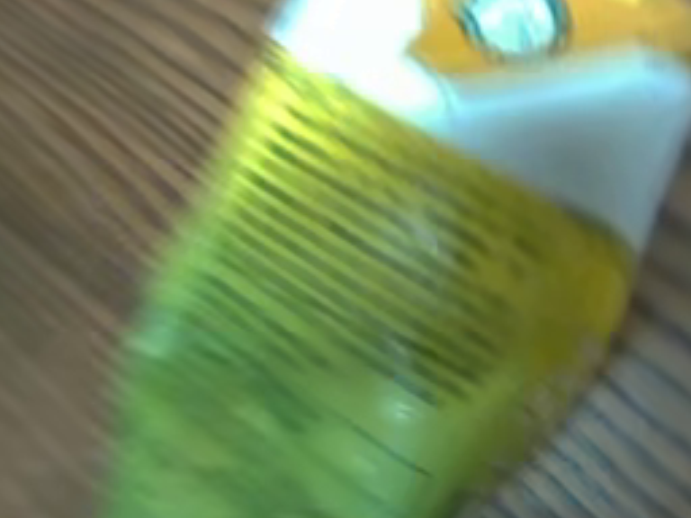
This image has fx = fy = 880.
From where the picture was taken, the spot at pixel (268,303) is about 9 centimetres away.
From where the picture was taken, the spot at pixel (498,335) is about 9 centimetres away.
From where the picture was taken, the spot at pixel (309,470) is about 9 centimetres away.
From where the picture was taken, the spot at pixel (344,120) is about 9 centimetres away.
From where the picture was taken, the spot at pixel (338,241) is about 9 centimetres away.
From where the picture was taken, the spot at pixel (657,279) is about 13 centimetres away.
